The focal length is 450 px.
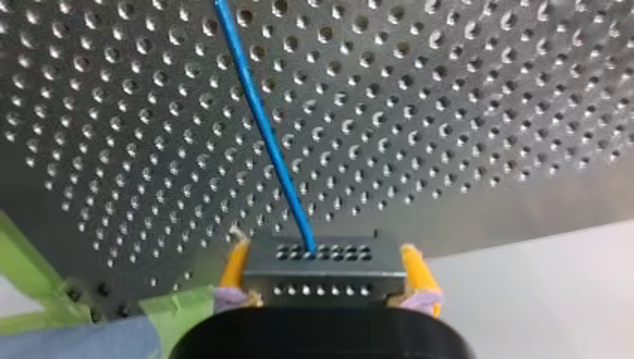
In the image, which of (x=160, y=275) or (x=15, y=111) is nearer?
(x=15, y=111)

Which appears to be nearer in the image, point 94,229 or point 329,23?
point 329,23

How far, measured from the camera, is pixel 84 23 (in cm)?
23.8

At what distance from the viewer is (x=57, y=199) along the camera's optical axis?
31.5 centimetres

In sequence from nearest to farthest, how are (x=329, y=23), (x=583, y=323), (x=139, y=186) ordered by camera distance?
(x=329, y=23), (x=139, y=186), (x=583, y=323)

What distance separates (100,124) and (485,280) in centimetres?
30.8

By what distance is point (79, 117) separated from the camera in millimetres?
275

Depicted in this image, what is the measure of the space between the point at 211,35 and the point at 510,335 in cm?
36.6

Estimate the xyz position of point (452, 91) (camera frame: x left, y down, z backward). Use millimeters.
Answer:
(-77, -58, -262)

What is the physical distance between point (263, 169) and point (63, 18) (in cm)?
13.8

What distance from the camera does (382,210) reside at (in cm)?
32.0

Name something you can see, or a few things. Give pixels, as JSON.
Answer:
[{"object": "dark connector", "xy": [325, 269]}, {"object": "cable", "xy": [262, 127]}]

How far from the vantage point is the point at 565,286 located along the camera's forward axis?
0.376 metres

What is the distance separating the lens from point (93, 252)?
1.131 feet

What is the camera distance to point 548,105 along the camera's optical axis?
26.9cm

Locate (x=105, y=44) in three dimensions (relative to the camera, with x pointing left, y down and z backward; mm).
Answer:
(116, -80, -245)

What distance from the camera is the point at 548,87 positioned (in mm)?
261
